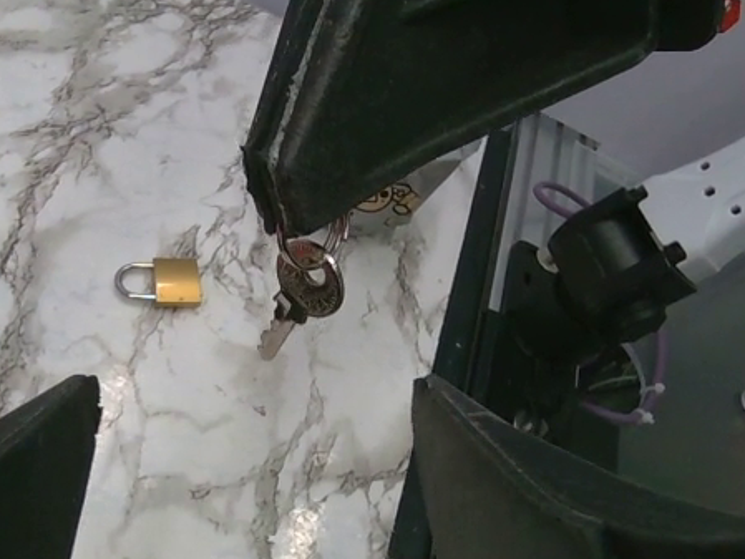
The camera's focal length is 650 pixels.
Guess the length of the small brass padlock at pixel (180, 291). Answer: That's around 5.9 cm.
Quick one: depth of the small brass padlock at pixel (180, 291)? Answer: Depth: 44.6 cm.
